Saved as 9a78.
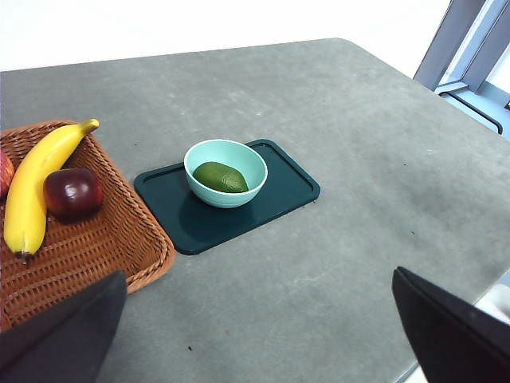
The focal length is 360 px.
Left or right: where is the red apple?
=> left
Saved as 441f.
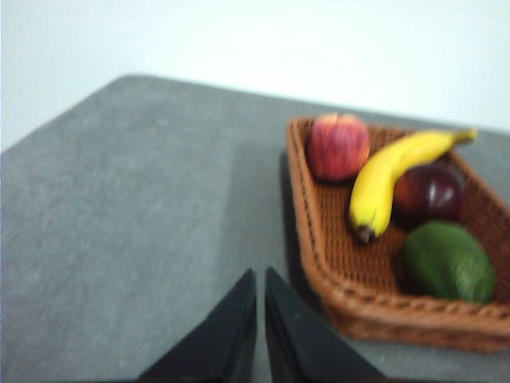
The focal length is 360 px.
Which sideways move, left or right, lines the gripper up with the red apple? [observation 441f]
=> right
